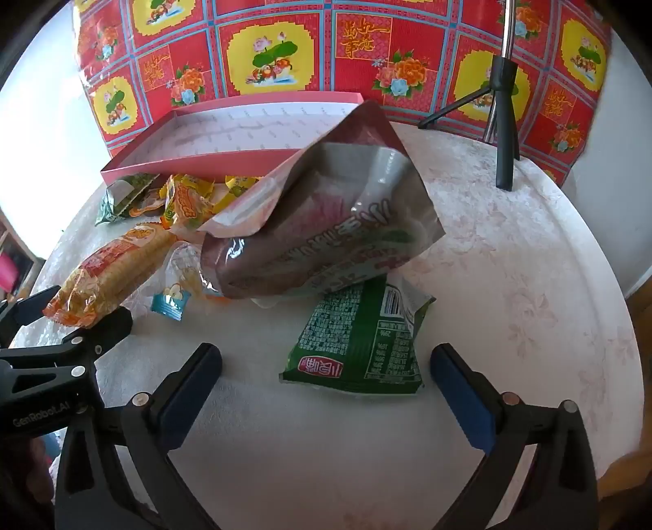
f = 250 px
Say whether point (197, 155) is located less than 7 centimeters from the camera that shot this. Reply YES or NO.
NO
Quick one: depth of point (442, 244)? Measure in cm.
Approx. 15.3 centimeters
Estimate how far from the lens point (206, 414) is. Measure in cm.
Approx. 9.3 centimeters
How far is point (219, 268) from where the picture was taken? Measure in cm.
Approx. 6.8 centimeters
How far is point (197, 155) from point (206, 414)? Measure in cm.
Approx. 18.1 centimeters
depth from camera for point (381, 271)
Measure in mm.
Approx. 92 millimeters
